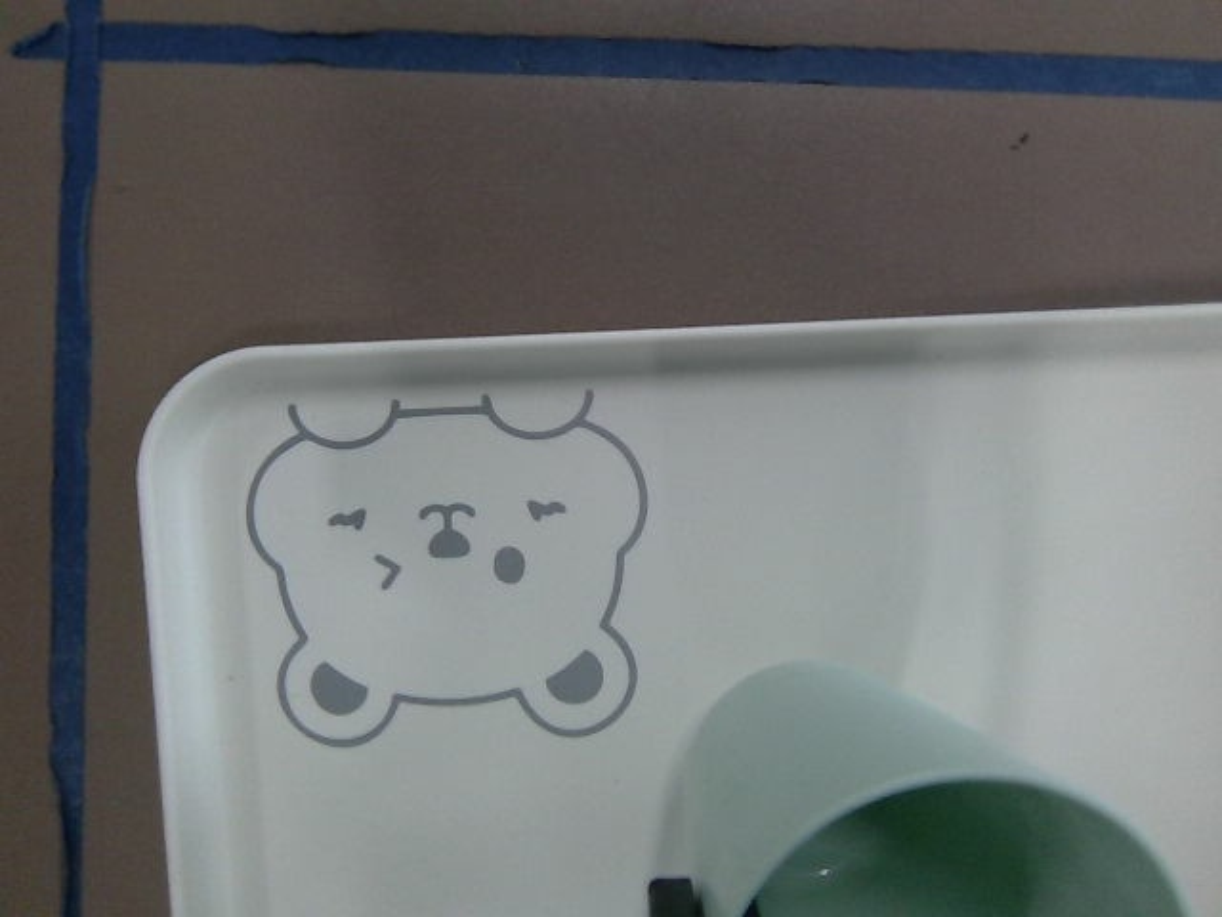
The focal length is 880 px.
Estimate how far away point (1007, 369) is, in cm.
22.5
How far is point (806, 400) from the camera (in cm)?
22.6
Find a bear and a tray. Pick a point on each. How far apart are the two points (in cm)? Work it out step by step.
Bear: pixel (447, 564), depth ~ 22.8 cm
Tray: pixel (228, 763), depth ~ 23.0 cm
Gap in the image plane ~ 7.7 cm
Depth gap = 23.0 - 22.8 = 0.2 cm
Total distance = sqrt(gap in the image plane**2 + depth gap**2) = sqrt(7.7**2 + 0.2**2) = 7.7 cm
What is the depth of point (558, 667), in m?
0.230
